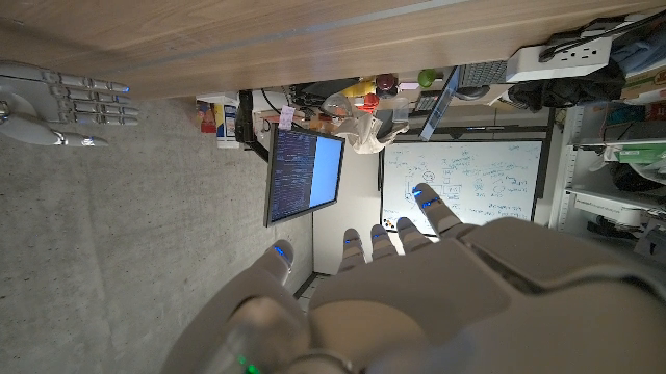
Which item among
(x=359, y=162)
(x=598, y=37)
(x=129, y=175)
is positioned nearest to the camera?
(x=598, y=37)

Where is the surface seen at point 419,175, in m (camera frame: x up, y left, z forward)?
(0.191, -0.763, 2.050)

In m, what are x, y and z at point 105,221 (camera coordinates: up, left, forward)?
(-0.085, 0.899, 0.907)

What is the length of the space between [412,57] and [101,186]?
1.16 meters

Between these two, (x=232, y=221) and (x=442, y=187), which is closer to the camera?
(x=232, y=221)

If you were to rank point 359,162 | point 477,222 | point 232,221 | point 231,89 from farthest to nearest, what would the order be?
point 359,162 > point 477,222 > point 232,221 > point 231,89

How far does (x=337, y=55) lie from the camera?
19.65 inches

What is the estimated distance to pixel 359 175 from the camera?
2.49 m

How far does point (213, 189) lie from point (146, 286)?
555mm

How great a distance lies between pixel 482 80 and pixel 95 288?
5.168 ft

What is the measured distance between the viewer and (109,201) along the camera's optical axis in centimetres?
91.6

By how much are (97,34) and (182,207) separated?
3.022 feet

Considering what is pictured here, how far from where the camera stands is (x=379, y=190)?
2.22 meters

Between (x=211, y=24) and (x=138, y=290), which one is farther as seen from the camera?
(x=138, y=290)

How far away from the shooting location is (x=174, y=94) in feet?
2.76

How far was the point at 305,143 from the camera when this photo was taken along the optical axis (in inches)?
40.45

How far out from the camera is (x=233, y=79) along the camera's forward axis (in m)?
0.67

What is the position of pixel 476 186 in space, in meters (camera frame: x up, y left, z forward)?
(0.091, -1.178, 1.913)

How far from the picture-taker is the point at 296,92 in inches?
33.96

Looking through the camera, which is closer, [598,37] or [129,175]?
[598,37]

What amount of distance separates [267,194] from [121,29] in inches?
21.96

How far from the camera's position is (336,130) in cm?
165.9

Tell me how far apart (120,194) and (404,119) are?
1.25 meters
